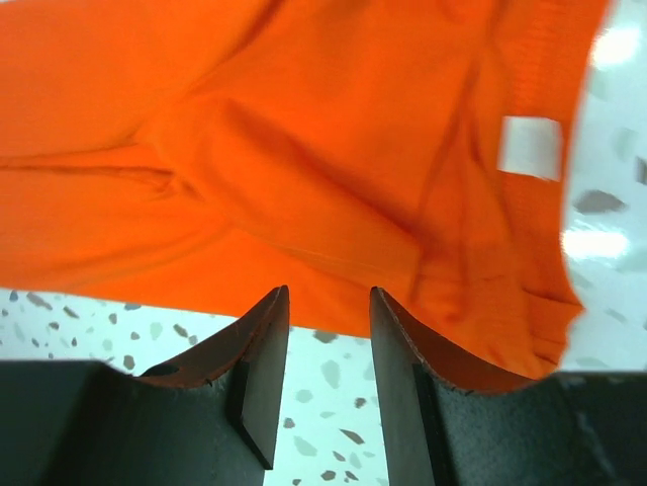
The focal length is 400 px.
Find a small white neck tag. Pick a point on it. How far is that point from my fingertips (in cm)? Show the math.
Where the fingertips would meet: pixel (327, 297), depth ≈ 14.9 cm
Small white neck tag: pixel (531, 149), depth ≈ 18.6 cm
Ahead = object depth − fingertip depth = 18.6 − 14.9 = 3.7 cm
Right of the fingertips ≈ 9.6 cm
Down from the fingertips ≈ -6.5 cm
Total distance = √(ahead² + right² + down²) = √(3.7² + 9.6² + (-6.5)²) = 12.2 cm
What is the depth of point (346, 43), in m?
0.194
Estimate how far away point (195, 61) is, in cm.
22.6
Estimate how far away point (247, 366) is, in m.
0.077
